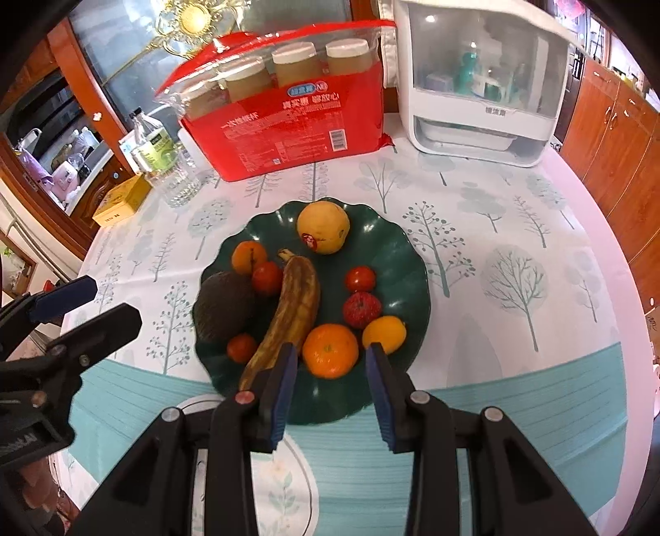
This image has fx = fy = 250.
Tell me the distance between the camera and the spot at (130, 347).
approx. 269 mm
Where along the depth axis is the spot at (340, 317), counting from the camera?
approx. 236 mm
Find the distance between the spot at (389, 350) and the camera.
approx. 193 mm
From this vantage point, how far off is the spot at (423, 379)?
approx. 202 mm
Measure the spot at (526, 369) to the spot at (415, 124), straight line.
approx. 345 mm
